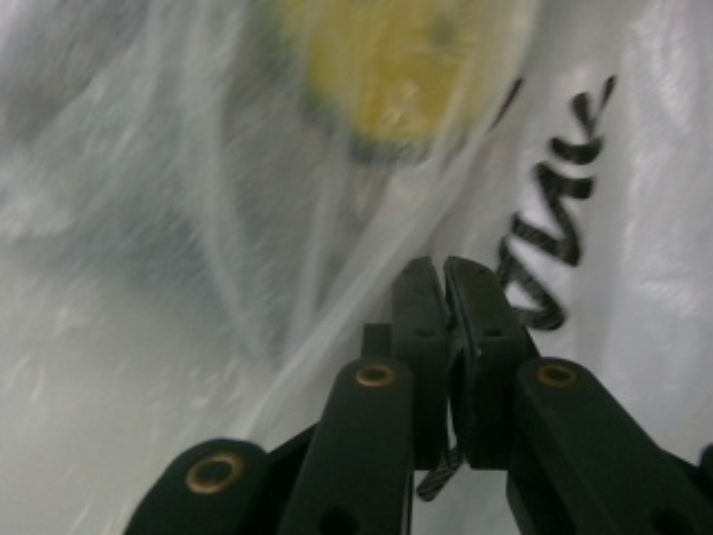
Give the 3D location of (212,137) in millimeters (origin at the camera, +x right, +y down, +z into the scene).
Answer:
(-45, -41, 157)

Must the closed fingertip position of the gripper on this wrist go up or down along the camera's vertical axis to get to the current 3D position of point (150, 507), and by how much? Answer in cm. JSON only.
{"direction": "down", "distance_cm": 1.8}

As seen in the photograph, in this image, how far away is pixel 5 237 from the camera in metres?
0.15

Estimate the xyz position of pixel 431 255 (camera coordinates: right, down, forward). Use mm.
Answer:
(21, -3, 135)

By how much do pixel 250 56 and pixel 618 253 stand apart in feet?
0.41

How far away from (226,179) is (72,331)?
0.06 meters

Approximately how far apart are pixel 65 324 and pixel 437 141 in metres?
0.12

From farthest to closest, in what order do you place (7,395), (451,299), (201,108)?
(201,108) → (7,395) → (451,299)

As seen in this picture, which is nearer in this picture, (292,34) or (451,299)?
(451,299)

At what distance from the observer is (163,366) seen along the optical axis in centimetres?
14.7

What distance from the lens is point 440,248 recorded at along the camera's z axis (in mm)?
135

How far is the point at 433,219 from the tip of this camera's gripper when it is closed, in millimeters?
32

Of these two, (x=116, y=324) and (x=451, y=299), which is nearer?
(x=451, y=299)

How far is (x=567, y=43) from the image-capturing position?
6.10 inches

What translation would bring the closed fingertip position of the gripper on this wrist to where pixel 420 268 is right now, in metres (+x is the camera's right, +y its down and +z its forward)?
(-0.003, -0.007, 0.001)

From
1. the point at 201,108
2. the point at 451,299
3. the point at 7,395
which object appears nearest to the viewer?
the point at 451,299

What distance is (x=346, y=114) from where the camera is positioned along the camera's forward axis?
150 mm

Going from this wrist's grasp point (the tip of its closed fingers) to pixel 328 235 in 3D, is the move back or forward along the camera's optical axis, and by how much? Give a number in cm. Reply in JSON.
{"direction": "forward", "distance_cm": 3.5}

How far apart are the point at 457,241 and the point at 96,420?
11.0cm

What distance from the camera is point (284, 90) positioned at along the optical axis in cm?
15.5

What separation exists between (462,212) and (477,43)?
5.5cm

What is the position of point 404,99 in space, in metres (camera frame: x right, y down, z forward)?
(0.015, -0.051, 0.145)

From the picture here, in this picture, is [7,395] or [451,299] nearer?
[451,299]

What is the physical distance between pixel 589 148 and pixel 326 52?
8.4cm

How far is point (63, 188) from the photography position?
152 mm

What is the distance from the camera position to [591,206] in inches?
5.12

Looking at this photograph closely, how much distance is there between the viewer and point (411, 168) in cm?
14.4
